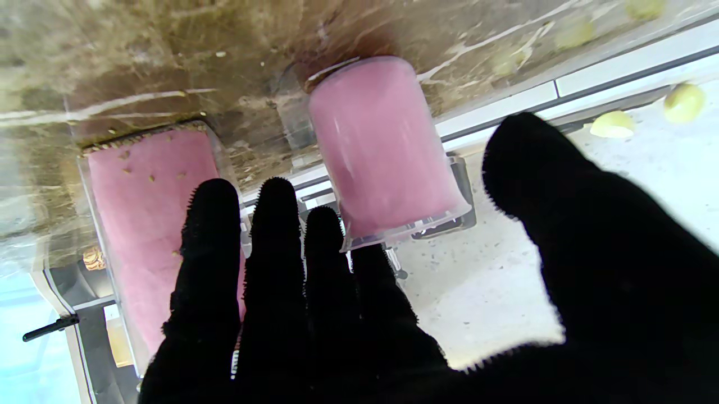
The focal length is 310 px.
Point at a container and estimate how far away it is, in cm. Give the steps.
Pixel: (400, 198)
Edge pixels: (347, 66), (409, 235)
Apparent size = √((409 - 347)² + (235 - 66)²) = 180 px
True size ≈ 7.6 cm
Distance from the camera = focal length × true size / apparent size = 310 × 7.6 / 180 = 13.1 cm
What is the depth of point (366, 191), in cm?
13.0
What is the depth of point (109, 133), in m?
0.13
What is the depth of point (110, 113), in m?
0.12
